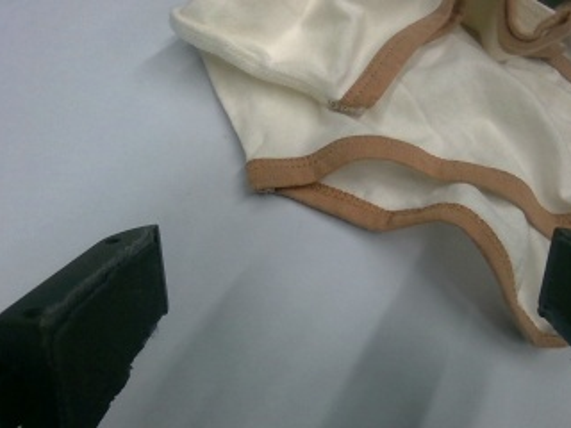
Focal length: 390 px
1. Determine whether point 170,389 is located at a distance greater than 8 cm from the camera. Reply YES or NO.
YES
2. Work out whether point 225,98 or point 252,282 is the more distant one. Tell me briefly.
Of point 225,98 and point 252,282, the one farther from the camera is point 225,98.
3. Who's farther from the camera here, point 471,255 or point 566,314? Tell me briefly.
Of the pair point 471,255 and point 566,314, the one farther out is point 471,255.
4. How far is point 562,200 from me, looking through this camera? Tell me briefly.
The range from the camera to point 562,200 is 14.1 cm.
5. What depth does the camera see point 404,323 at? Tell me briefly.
The camera is separated from point 404,323 by 12.3 cm.
